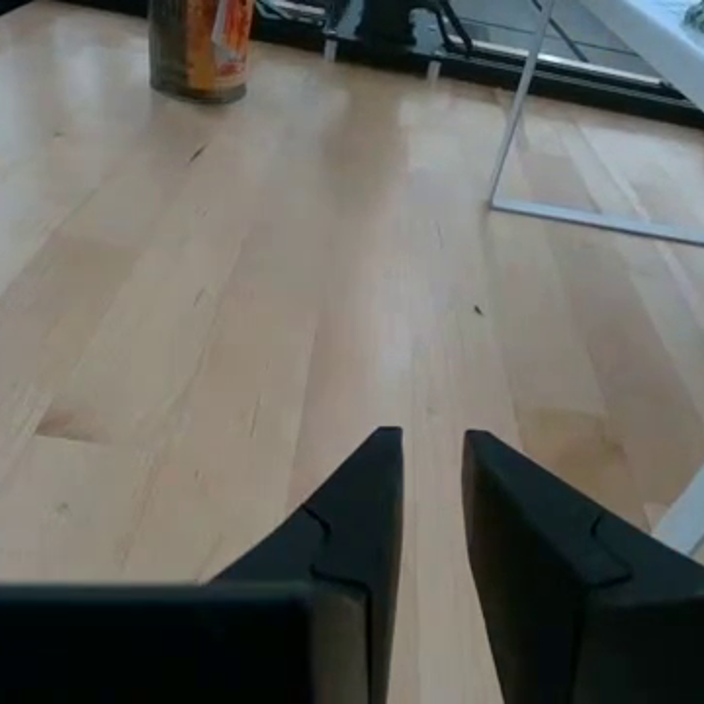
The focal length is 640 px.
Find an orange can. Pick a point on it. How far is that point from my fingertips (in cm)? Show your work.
Where the fingertips would meet: pixel (441, 459), depth ≈ 10.9 cm
Orange can: pixel (196, 45), depth ≈ 46.7 cm
Ahead = object depth - fingertip depth = 46.7 - 10.9 = 35.8 cm
Right of the fingertips ≈ -14.6 cm
Down from the fingertips ≈ -24.4 cm
Straight-line distance = sqrt(ahead^2 + right^2 + down^2) = sqrt(35.8^2 + (-14.6)^2 + (-24.4)^2) = 45.7 cm
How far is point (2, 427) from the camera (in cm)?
22.9
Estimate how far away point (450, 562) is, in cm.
22.1
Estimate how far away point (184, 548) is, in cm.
20.7
